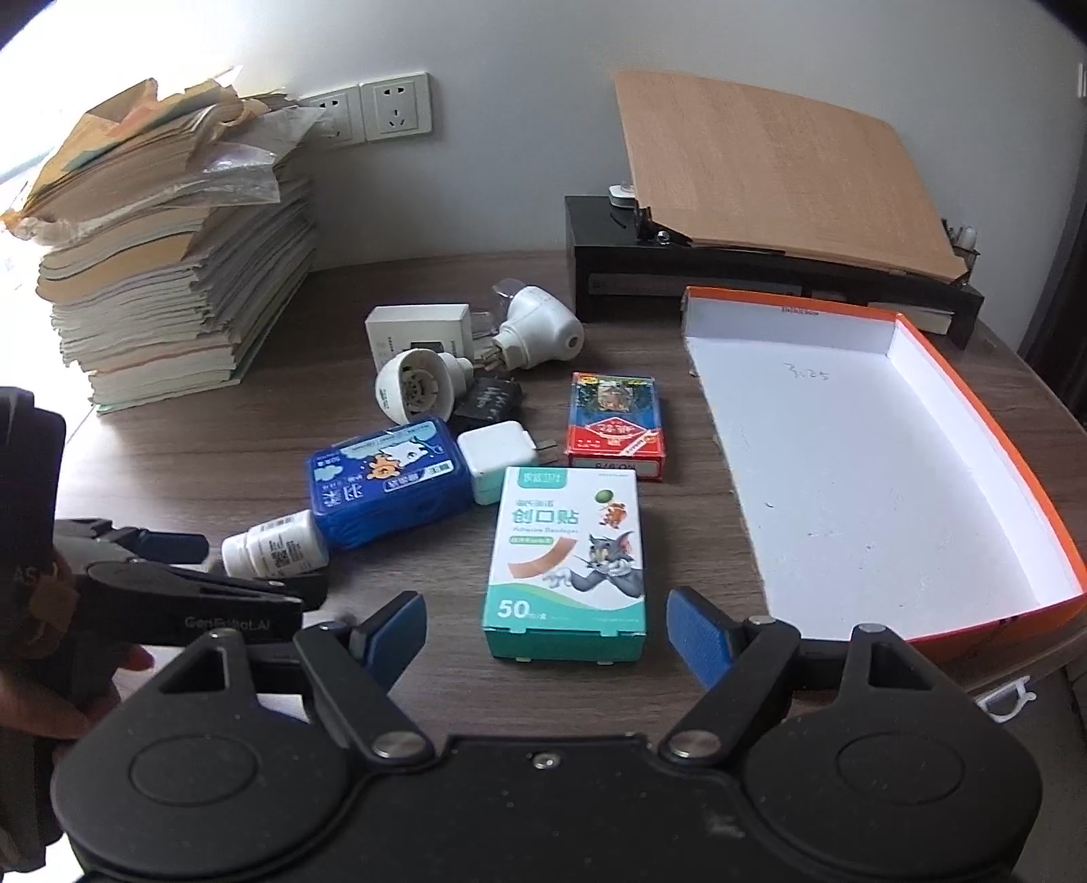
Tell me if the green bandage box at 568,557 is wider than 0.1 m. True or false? false
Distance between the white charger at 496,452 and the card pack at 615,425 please around 0.078 m
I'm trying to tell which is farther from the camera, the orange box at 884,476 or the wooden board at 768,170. the wooden board
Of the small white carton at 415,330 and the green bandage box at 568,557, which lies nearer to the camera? the green bandage box
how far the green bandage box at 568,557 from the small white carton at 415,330 around 0.215 m
